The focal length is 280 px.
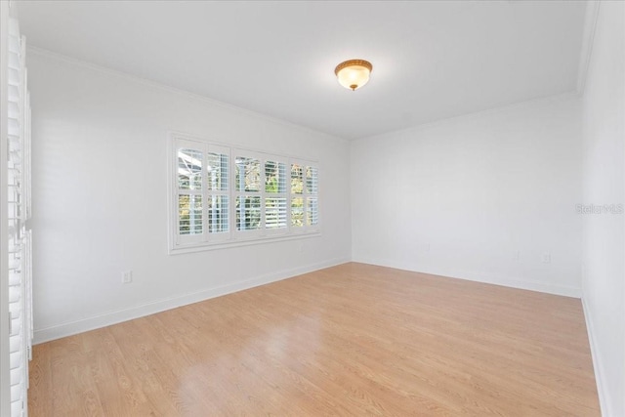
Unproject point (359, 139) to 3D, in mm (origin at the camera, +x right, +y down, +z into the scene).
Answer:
(952, -1394, 5602)

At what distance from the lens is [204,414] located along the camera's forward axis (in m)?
1.56

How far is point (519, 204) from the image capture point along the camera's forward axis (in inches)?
149

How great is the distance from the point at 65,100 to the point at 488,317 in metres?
4.55

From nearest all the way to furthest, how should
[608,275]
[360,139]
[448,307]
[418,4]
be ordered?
1. [608,275]
2. [418,4]
3. [448,307]
4. [360,139]

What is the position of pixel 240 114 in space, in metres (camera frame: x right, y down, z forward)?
(-1.00, -1.31, 3.89)

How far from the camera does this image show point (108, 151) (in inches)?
109

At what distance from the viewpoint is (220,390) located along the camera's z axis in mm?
1767

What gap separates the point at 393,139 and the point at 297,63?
2892 millimetres

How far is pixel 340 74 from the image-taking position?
8.93ft

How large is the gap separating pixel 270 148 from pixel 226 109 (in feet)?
2.78

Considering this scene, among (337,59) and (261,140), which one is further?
(261,140)

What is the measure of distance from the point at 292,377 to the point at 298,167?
3.38 meters

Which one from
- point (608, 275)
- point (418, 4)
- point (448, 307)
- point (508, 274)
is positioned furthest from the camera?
point (508, 274)

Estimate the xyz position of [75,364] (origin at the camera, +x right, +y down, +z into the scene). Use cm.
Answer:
(-176, 116, 207)

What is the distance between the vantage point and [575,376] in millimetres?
1852

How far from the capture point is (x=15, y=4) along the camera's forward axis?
5.60ft

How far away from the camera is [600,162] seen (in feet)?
5.97

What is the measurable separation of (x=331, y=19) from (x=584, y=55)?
7.65 feet

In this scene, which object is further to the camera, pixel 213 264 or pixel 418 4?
pixel 213 264

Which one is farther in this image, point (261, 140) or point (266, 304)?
point (261, 140)

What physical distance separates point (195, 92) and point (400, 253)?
4.07 metres

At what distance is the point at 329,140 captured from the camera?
5324 mm
